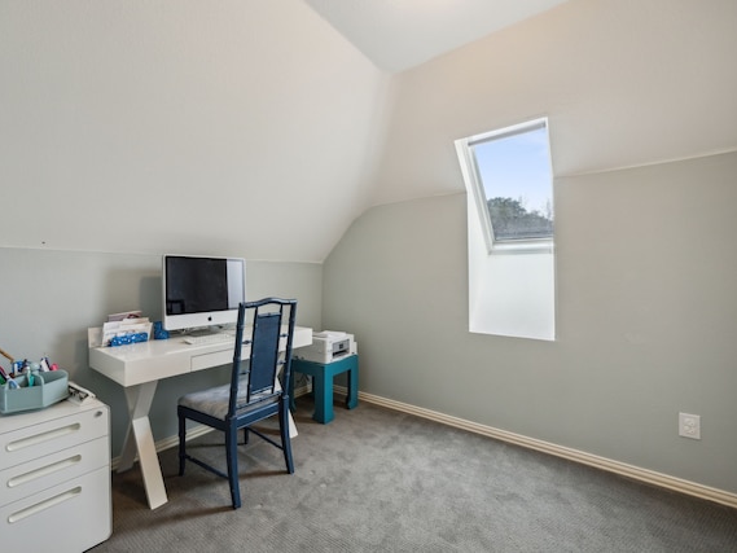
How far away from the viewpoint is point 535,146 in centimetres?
247

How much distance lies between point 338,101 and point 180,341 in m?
1.73

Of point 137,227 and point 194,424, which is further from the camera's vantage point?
point 194,424

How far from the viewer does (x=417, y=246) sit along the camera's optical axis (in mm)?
2966

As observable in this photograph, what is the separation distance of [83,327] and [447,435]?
2426 mm

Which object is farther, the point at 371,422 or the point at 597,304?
the point at 371,422

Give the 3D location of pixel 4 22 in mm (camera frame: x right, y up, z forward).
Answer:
(-1203, 838, 1118)

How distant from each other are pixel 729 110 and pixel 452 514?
7.71ft

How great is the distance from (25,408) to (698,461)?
128 inches

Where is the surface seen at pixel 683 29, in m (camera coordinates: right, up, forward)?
(1.33, 1.05, 1.58)

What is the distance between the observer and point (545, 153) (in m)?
2.45

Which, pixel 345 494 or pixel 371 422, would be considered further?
pixel 371 422

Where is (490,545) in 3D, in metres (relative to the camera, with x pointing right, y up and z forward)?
(0.52, -1.16, 1.57)

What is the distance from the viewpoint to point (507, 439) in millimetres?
2543

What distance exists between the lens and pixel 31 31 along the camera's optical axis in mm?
1168

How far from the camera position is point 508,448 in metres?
2.44

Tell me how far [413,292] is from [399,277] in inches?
7.0

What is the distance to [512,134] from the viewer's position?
244 centimetres

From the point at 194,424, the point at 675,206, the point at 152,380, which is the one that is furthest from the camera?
the point at 194,424

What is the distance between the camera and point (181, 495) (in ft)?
5.98

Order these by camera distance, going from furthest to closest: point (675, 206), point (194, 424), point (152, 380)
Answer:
1. point (194, 424)
2. point (675, 206)
3. point (152, 380)

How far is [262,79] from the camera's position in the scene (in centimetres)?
176

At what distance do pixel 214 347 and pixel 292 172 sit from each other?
1220mm
